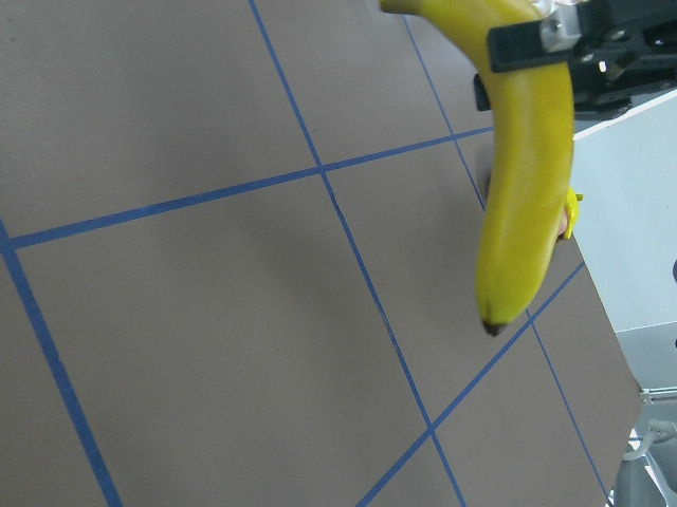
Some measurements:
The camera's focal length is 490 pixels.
**Question:** What's the difference between how far pixel x=391, y=382 is and how far pixel x=31, y=187 is from the camera? Tell me briefly.
**Answer:** Along the optical axis, pixel x=391, y=382 is offset behind pixel x=31, y=187 by 22.4 centimetres.

**Question:** What's the difference between how far pixel x=405, y=89 is and how far pixel x=219, y=222 is from the camera? Tell me briefly.
**Answer:** Along the optical axis, pixel x=405, y=89 is offset behind pixel x=219, y=222 by 32.6 centimetres.

**Question:** What's the difference between how far pixel x=553, y=386 is and how far pixel x=241, y=242 is from the camera? Tell me briefly.
**Answer:** Along the optical axis, pixel x=553, y=386 is offset behind pixel x=241, y=242 by 37.5 centimetres.

**Question:** Estimate depth: pixel x=587, y=304. Tell me briefly.
**Answer:** In this image, the depth of pixel x=587, y=304 is roughly 111.2 centimetres.

